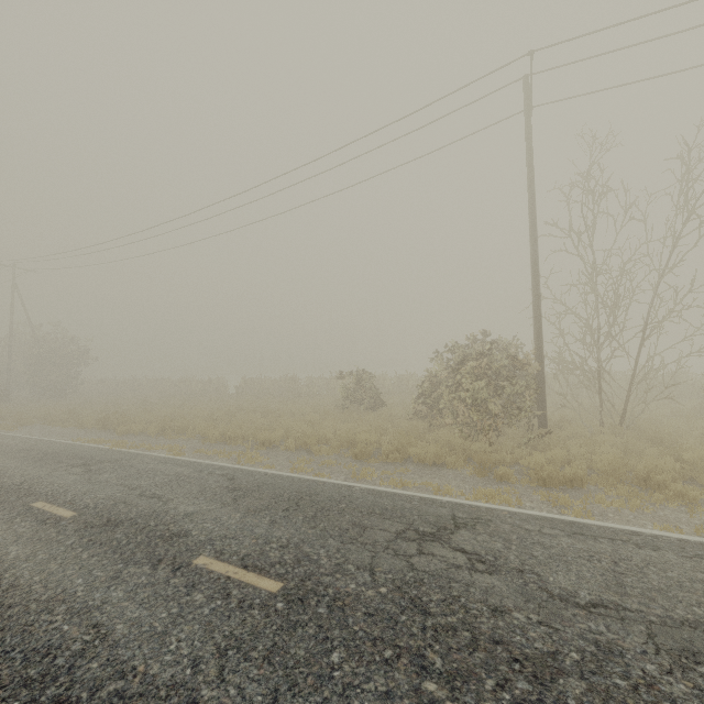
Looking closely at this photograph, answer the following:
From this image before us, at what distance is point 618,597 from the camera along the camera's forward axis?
3.90 m

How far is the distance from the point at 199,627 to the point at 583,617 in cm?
401

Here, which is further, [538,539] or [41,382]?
[41,382]

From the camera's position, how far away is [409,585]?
4.24m

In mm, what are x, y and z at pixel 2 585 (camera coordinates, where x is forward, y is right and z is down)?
(4629, -4593, 3074)

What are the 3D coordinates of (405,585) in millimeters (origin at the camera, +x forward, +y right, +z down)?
(4246, 644, 2820)

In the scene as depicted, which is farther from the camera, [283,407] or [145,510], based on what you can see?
[283,407]

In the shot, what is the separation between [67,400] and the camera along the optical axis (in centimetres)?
2861

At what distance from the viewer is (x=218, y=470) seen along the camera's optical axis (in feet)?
30.3

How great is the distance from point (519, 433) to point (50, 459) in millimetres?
14866

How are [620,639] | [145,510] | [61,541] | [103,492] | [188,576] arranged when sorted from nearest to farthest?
1. [620,639]
2. [188,576]
3. [61,541]
4. [145,510]
5. [103,492]

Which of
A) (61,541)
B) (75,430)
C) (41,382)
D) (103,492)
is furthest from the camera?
(41,382)

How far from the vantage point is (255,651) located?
134 inches

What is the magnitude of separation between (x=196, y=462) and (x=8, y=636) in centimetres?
638

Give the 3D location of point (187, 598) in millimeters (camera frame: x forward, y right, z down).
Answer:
(4188, -1956, 2938)

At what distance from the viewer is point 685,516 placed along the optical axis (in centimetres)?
614

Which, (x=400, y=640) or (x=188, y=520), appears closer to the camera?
(x=400, y=640)

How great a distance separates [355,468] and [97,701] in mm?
6906

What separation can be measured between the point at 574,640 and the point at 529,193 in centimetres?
1229

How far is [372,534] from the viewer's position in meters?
5.52

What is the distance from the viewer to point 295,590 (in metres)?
4.24

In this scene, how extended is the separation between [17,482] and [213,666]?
890 centimetres

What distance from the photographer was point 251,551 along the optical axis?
16.9ft
